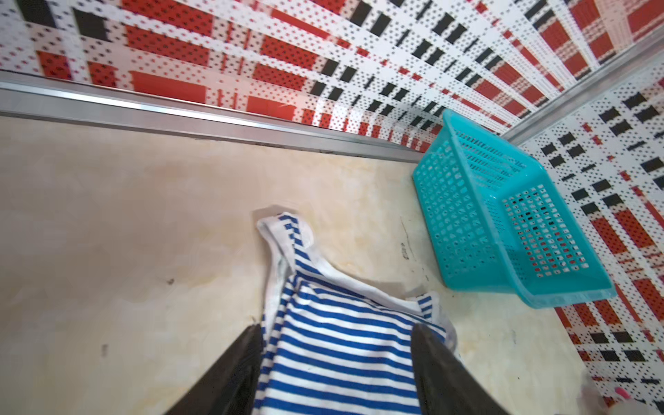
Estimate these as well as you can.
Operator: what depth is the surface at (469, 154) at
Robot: Around 42.5cm.
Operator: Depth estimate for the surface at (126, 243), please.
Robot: Close to 17.3cm.
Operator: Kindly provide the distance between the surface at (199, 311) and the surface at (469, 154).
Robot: Straight line: 46.0cm.
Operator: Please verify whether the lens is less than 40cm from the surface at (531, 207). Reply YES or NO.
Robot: NO
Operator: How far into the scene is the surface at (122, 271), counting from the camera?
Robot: Somewhere near 16.5cm.
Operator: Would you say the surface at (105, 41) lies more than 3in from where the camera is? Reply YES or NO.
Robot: YES
